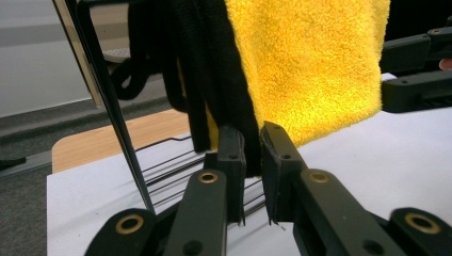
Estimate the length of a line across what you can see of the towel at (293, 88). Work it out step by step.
Real size ~ 11.7 cm
Endpoints: (183, 88), (378, 88)
Size in pixels = 378 - 183 = 195 px
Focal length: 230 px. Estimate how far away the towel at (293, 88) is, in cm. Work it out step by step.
Depth = focal length * real size / size in pixels = 230 * 11.7 / 195 = 13.8 cm
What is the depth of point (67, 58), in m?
1.099
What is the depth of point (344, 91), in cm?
14.0
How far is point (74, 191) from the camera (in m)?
0.306
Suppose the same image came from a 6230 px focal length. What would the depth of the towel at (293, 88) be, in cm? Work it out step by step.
Depth = focal length * real size / size in pixels = 6230 * 11.7 / 195 = 373.8 cm
